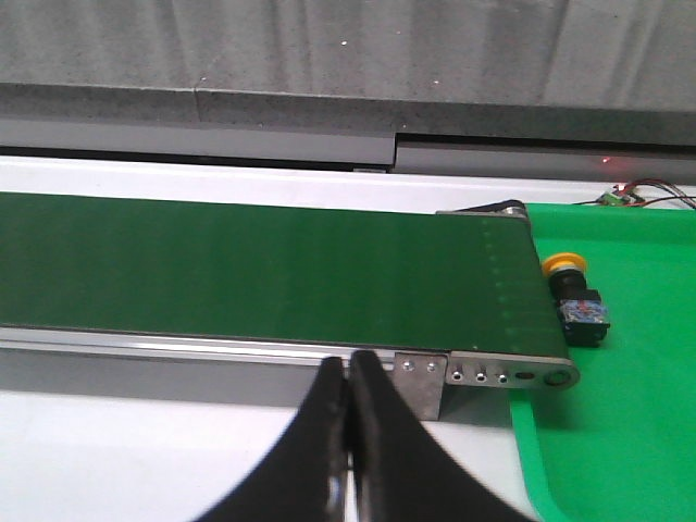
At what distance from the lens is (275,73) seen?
2.016 feet

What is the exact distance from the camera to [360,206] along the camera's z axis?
1.908ft

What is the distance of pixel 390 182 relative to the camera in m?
0.618

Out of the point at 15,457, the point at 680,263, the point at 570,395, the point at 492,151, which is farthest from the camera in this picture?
the point at 492,151

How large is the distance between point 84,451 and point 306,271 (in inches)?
7.47

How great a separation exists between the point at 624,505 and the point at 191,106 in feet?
1.734

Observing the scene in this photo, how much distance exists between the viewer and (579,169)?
62.0cm

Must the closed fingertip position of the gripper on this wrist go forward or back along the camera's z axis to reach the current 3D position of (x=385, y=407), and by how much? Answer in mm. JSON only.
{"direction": "back", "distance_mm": 28}

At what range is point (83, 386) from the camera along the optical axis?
39.9 cm

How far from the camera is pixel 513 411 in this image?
0.348 m

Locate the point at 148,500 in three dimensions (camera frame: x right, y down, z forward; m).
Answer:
(-0.121, 0.156, 0.333)

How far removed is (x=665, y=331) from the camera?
1.446 ft

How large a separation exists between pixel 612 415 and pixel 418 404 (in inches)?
5.46

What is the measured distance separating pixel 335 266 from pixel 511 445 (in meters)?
0.172

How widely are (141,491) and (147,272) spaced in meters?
0.145

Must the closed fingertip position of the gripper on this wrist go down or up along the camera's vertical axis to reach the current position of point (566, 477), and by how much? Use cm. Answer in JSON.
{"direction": "down", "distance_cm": 11.4}

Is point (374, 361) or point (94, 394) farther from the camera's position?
point (94, 394)

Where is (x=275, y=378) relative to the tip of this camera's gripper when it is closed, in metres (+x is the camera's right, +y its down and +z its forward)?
(-0.055, 0.067, 0.291)

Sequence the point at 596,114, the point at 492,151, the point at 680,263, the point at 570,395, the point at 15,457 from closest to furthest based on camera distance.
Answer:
1. the point at 15,457
2. the point at 570,395
3. the point at 680,263
4. the point at 596,114
5. the point at 492,151

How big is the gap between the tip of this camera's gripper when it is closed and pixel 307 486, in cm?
4.9

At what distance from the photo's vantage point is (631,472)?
1.138ft

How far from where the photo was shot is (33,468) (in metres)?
0.349

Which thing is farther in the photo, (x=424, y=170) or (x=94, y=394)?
(x=424, y=170)

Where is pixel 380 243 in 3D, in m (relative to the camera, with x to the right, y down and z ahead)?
(0.028, -0.004, 0.420)

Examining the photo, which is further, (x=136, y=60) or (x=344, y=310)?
(x=136, y=60)

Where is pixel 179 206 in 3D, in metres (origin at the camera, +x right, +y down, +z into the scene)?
(-0.139, -0.036, 0.453)

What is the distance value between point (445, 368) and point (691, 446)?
177 mm
